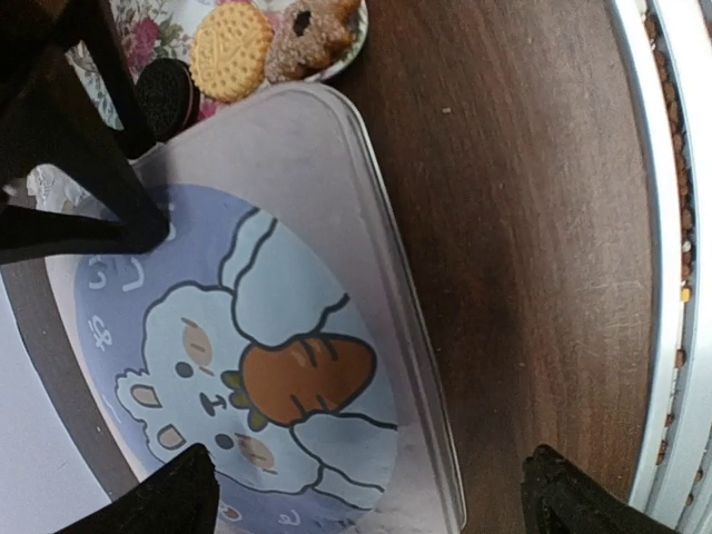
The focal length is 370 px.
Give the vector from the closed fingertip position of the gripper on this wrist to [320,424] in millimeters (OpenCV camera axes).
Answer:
(-16, -5, 24)

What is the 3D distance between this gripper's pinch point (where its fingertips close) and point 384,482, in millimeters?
24

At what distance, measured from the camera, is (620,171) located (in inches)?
4.58

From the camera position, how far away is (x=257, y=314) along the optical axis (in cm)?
11.2

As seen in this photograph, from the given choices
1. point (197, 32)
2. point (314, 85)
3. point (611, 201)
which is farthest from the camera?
point (197, 32)

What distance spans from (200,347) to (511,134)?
0.139 m

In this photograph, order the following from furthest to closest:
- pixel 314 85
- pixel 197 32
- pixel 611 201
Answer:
pixel 197 32, pixel 611 201, pixel 314 85

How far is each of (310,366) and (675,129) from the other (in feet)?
0.526

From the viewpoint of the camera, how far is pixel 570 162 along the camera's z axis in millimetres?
123

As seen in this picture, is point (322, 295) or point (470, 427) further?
point (470, 427)

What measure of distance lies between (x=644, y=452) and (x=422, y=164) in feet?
0.597

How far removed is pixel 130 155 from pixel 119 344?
3.24 inches

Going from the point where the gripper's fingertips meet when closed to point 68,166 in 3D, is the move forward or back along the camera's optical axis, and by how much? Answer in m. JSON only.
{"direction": "back", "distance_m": 0.029}

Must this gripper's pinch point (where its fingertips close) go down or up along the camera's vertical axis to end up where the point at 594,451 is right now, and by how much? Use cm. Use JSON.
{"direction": "down", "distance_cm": 3.5}

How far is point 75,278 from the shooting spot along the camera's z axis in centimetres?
14.0

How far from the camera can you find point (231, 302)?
114 mm

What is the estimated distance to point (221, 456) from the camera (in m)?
0.134

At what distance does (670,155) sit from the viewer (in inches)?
4.17

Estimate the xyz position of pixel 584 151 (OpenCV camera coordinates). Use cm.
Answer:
(8.2, -4.8, 11.9)

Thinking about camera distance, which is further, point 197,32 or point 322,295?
point 197,32

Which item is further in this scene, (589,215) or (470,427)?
(470,427)

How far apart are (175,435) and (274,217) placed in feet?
0.362

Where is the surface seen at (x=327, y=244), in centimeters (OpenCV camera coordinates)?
(-1.0, -0.9, 9.9)

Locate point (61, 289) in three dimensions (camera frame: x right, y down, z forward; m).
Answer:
(-0.155, 0.006, 0.147)

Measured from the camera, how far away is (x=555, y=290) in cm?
13.9

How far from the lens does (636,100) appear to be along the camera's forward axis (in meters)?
0.105
